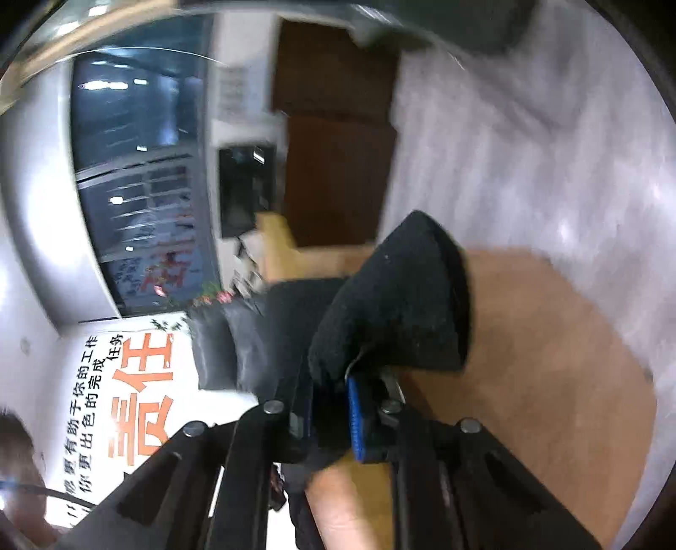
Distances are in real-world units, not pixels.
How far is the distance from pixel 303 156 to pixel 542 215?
987 millimetres

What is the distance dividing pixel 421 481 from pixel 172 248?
2081mm

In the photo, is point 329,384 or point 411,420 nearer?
point 411,420

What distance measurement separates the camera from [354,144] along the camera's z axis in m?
1.090

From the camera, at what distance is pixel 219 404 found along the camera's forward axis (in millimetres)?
1435

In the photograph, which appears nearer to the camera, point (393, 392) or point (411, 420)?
point (411, 420)

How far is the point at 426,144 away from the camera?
0.951m

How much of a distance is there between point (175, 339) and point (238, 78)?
6.409 feet

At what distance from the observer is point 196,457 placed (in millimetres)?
56

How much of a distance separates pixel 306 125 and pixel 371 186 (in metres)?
0.441

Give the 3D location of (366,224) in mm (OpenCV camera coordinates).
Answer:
(186, -326, 1347)

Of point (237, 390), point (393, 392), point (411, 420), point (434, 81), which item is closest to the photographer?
point (411, 420)

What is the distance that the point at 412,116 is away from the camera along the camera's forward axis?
0.982m

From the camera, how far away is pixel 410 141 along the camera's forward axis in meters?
1.042

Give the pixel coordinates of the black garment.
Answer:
(393, 305)

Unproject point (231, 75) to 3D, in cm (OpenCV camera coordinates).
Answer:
(-59.5, -124.2, 107.6)

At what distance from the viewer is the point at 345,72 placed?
93.8cm

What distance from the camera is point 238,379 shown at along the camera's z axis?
1357 millimetres
